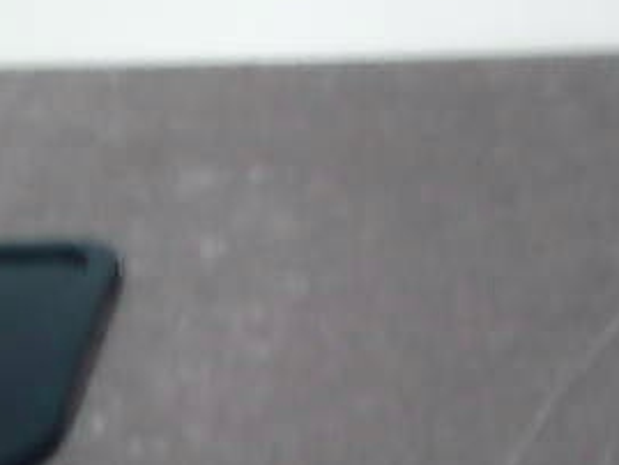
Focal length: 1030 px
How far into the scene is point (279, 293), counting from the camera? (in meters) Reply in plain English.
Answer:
Relative to the camera, point (279, 293) sits at a depth of 0.426 m.
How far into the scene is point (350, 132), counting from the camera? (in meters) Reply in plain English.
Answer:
Relative to the camera, point (350, 132) sits at a depth of 0.588 m.
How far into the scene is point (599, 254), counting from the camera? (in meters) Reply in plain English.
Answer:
Relative to the camera, point (599, 254) sits at a depth of 0.451 m.
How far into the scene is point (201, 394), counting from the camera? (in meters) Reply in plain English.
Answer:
Relative to the camera, point (201, 394) sits at a depth of 0.361 m.
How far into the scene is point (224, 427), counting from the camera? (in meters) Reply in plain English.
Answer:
Relative to the camera, point (224, 427) sits at a depth of 0.344 m.
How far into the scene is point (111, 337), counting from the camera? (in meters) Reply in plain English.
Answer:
Relative to the camera, point (111, 337) sits at a depth of 0.396 m.
